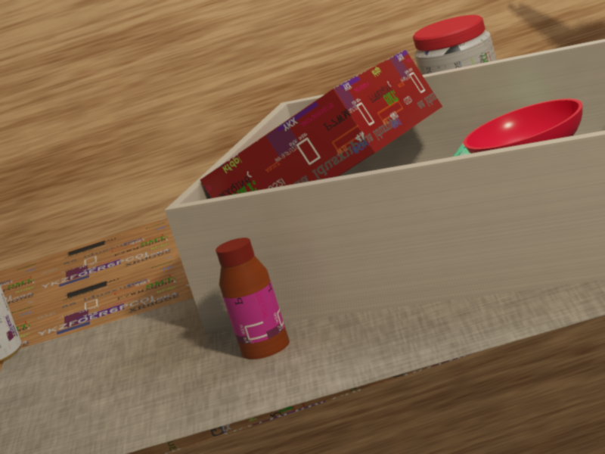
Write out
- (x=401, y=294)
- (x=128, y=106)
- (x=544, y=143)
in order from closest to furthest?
(x=544, y=143) → (x=401, y=294) → (x=128, y=106)

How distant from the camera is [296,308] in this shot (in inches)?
53.87

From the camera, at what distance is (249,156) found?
139.5 cm

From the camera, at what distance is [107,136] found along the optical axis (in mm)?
1879

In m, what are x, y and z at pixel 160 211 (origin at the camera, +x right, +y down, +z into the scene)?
(-0.172, -0.019, 1.913)

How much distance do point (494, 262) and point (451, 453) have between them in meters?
0.810

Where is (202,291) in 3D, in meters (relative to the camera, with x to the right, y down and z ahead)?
(-0.089, 0.057, 1.394)

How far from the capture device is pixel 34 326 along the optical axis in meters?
1.569

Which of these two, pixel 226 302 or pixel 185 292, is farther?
pixel 185 292

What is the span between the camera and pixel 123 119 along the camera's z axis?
73.87 inches

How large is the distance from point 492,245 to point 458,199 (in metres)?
0.047

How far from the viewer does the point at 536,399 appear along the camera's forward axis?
204.7cm

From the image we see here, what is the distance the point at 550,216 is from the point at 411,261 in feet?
0.416

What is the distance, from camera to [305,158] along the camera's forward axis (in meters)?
1.375

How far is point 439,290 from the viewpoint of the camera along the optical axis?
1.315 meters

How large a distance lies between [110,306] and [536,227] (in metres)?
0.488

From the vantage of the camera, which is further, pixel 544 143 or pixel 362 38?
pixel 362 38
